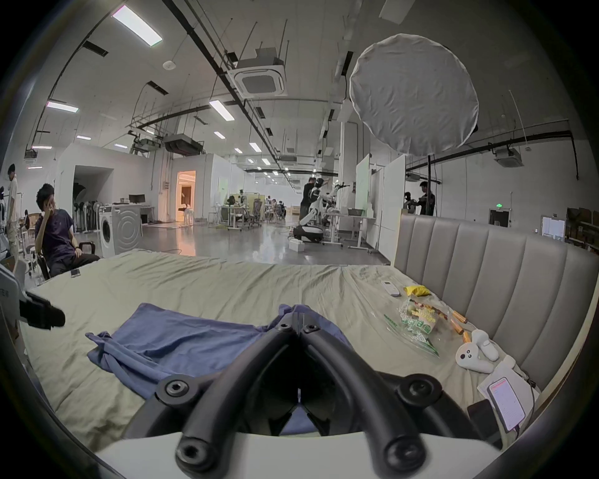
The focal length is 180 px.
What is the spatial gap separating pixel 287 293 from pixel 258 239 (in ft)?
12.350

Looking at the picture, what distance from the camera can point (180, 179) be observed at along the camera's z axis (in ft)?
20.981

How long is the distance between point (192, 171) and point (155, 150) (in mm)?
2112

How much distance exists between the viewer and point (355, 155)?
555.0 cm

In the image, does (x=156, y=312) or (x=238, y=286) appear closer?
(x=156, y=312)

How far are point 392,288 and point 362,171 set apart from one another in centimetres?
400.7

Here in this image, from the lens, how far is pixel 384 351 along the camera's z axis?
36.5 cm

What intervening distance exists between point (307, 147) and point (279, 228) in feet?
13.778

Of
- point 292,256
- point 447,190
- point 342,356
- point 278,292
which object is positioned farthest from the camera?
point 447,190

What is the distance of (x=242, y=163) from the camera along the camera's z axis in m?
7.374

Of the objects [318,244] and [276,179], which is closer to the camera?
[318,244]

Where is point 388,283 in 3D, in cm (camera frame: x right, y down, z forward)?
(42.8, 21.3, 76.7)

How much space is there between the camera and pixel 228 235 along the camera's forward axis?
463.8cm

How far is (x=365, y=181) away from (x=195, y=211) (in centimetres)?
647.9

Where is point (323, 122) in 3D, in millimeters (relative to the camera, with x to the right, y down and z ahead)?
(929, -4624, 5985)

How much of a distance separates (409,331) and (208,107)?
5979mm

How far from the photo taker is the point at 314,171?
7.031 meters

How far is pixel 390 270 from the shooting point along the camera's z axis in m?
0.964

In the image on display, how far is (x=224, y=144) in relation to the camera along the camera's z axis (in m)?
6.743

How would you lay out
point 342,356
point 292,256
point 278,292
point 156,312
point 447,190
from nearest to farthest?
point 342,356 → point 156,312 → point 278,292 → point 292,256 → point 447,190

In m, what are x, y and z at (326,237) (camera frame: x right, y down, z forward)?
(0.693, -0.050, 4.515)

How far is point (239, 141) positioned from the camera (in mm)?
6823

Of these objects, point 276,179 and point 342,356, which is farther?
point 276,179
